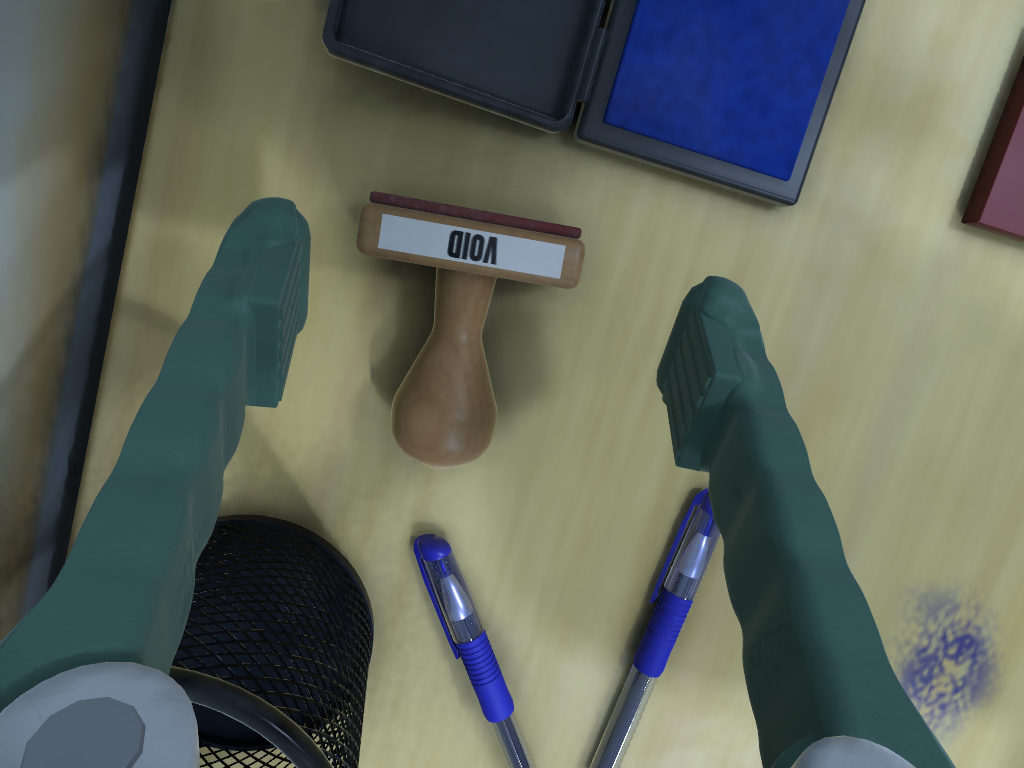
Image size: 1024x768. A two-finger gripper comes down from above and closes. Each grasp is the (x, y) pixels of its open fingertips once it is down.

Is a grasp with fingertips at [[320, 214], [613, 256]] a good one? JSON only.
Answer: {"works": true}

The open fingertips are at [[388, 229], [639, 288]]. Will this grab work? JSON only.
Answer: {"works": false, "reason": "finger_hits_object"}

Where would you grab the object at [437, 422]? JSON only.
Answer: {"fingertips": [[359, 345], [599, 315]]}

